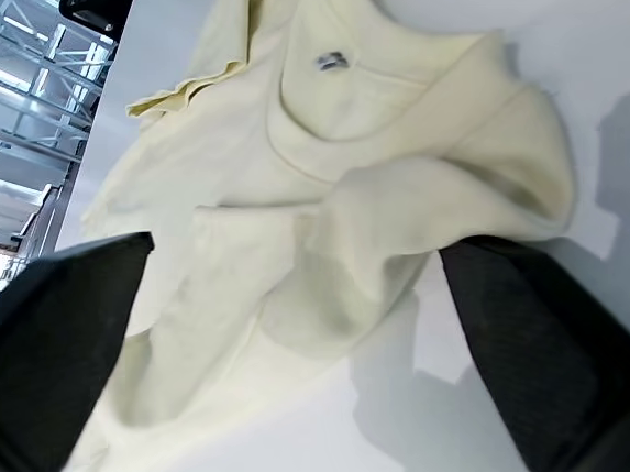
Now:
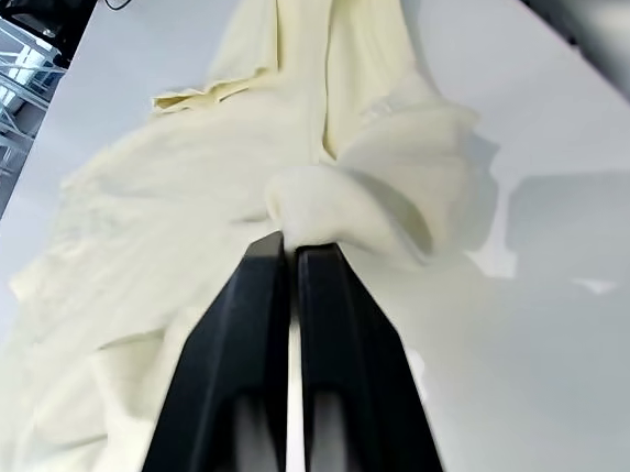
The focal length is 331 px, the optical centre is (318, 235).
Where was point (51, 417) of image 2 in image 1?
hidden
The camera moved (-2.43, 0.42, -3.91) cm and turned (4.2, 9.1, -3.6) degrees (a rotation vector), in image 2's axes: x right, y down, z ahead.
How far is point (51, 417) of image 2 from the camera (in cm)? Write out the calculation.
In image 1: hidden, so can't triangulate
Depth: about 25.3 cm
